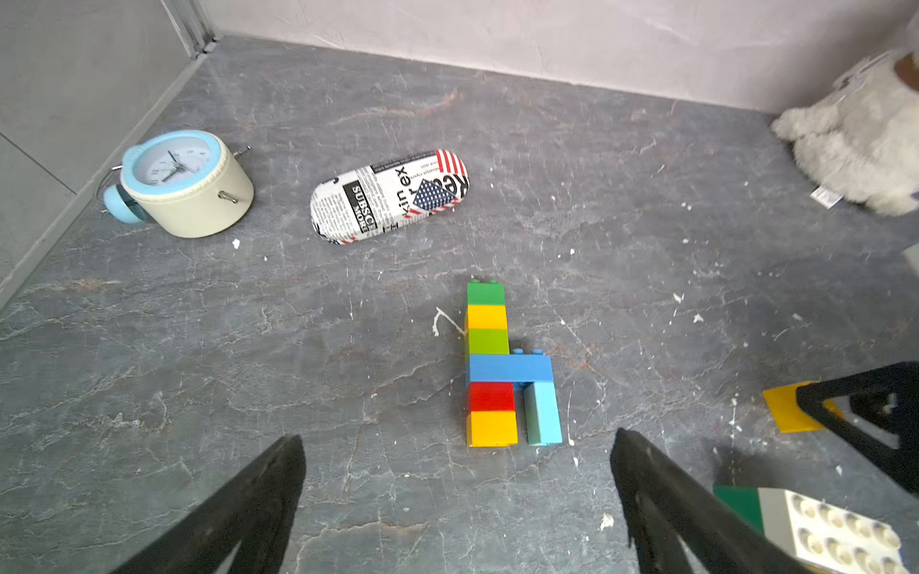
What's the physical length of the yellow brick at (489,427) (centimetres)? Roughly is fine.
3
